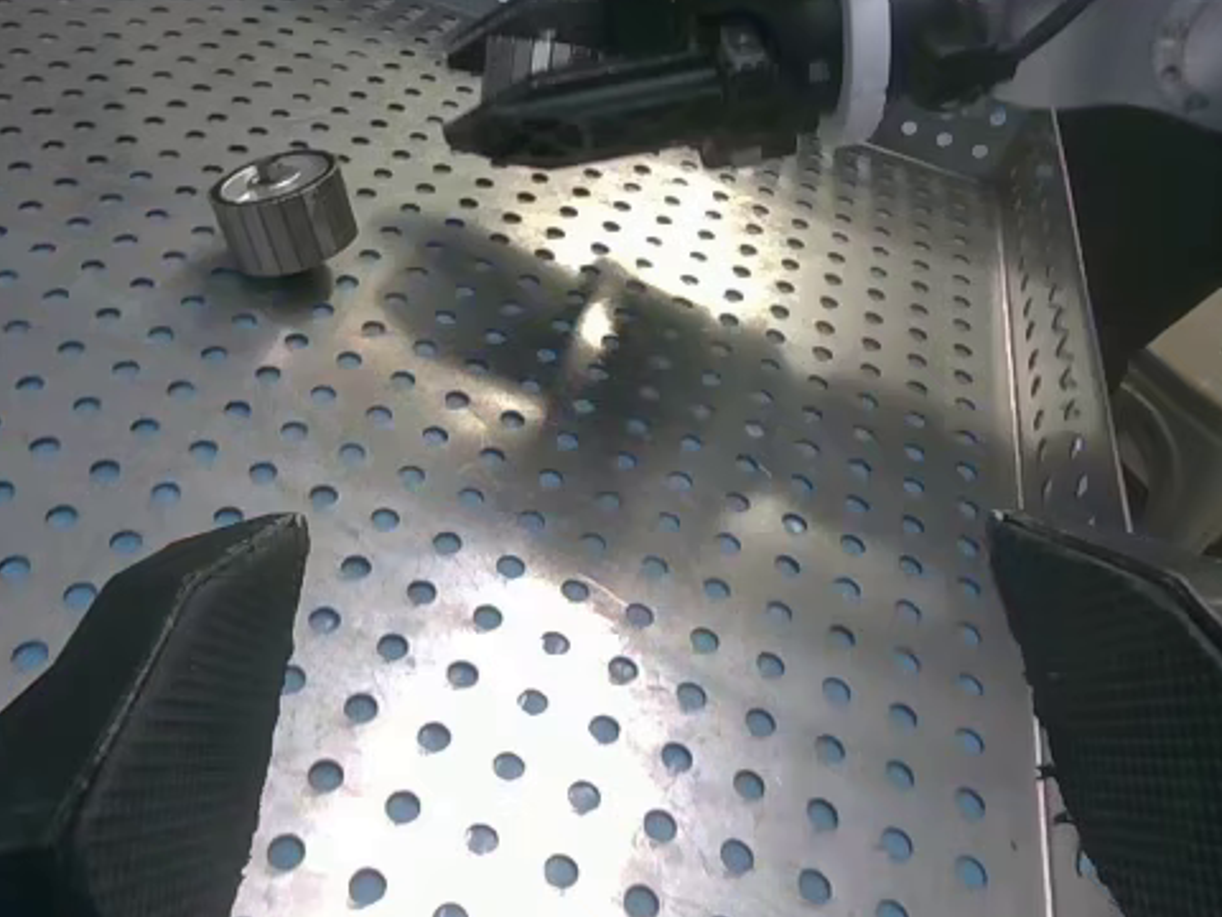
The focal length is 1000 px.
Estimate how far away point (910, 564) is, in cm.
25.2
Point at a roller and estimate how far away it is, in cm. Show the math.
Pixel: (281, 212)
Endpoints: (223, 236), (347, 195)
Size in the image = √((347 − 223)² + (236 − 195)²) = 131 px
Real size ≈ 3.5 cm
Depth = focal length × real size ÷ size in the image = 1000 × 3.5 ÷ 131 = 26.7 cm
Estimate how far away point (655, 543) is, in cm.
23.9
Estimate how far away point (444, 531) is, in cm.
23.0
